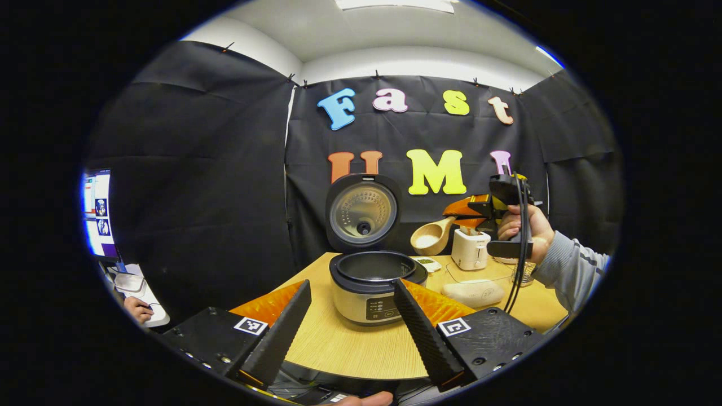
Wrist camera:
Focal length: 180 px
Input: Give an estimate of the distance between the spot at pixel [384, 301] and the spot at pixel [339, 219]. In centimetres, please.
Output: Approximately 26.3 centimetres
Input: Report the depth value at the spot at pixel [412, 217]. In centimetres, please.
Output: Approximately 90.0 centimetres
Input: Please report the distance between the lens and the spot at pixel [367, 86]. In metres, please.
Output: Approximately 0.944 metres
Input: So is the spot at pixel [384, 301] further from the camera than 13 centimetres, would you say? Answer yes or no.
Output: Yes
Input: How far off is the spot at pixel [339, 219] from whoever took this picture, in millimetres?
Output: Approximately 467 millimetres
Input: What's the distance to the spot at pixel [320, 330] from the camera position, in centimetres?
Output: Approximately 28.7 centimetres
